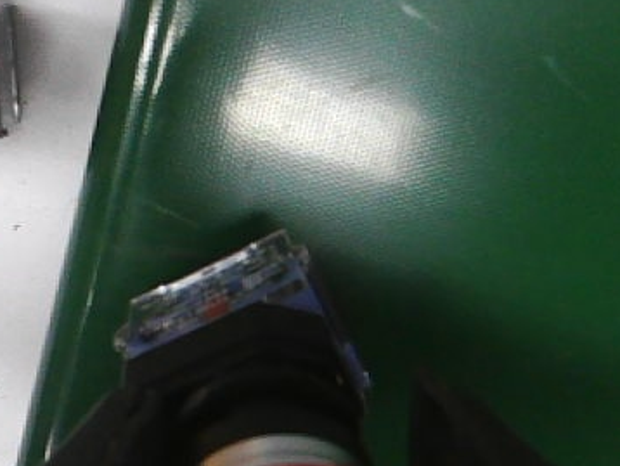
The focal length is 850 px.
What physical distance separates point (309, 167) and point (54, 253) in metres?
0.10

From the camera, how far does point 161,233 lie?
172 mm

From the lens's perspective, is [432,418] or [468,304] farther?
[468,304]

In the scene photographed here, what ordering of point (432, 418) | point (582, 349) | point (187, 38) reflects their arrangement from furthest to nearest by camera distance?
point (582, 349) → point (187, 38) → point (432, 418)

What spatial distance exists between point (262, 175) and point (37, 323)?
103 millimetres

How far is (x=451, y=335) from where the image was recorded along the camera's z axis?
18.5 centimetres

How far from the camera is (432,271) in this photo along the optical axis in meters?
0.18

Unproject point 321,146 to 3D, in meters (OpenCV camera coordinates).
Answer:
(0.002, -0.018, 0.174)

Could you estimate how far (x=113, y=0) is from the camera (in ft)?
0.74

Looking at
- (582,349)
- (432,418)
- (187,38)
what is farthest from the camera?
(582,349)

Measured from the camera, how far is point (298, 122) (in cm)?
17.3

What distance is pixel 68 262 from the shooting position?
6.89 inches

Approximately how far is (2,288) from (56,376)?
0.07m

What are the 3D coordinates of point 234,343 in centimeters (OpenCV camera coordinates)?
(-1.2, 1.7, 13.0)

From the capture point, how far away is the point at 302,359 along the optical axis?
0.423 ft

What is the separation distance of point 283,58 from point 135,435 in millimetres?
89

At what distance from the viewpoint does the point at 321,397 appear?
0.12 m

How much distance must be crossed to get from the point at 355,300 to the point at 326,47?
0.05 meters

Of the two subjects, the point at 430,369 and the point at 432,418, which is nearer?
the point at 432,418

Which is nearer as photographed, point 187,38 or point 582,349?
point 187,38

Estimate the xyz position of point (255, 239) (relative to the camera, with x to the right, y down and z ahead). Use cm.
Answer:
(-1.1, 0.1, 17.5)

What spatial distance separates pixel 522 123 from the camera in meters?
0.18

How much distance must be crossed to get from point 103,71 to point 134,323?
102mm
